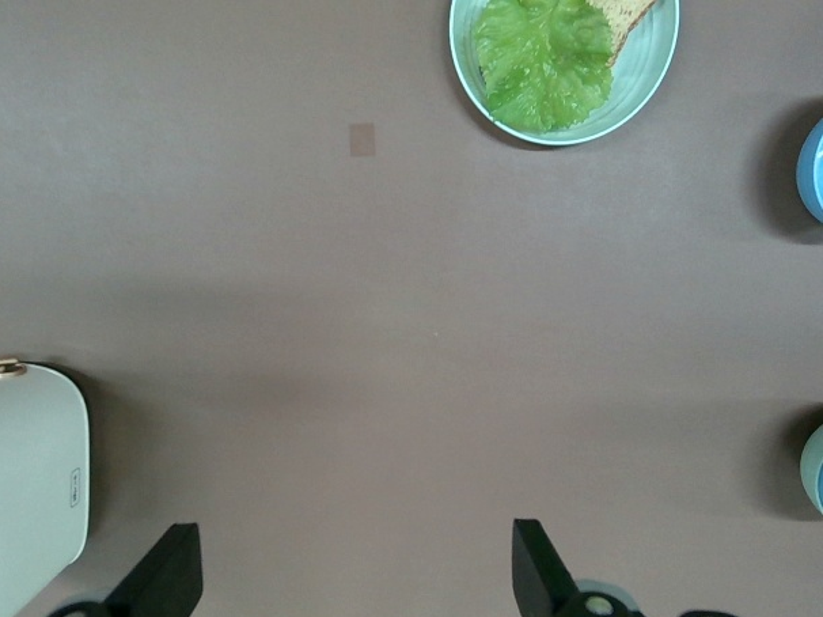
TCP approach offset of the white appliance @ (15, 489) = 29.0 cm
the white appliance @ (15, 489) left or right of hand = Left
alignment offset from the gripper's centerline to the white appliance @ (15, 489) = Left: 32.5 cm, down: 10.4 cm
